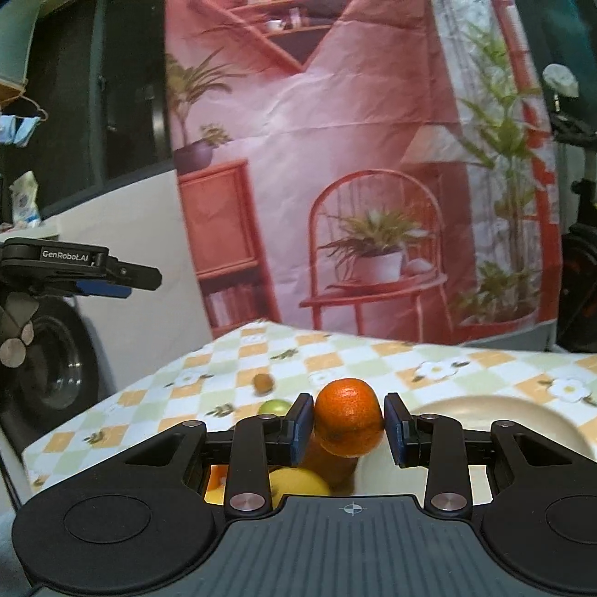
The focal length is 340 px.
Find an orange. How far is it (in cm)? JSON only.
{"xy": [347, 415], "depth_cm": 13.0}
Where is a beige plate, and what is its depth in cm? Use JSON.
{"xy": [376, 475], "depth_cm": 26.6}
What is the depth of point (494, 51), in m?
0.830
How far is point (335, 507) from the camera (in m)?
0.057
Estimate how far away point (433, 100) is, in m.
0.866
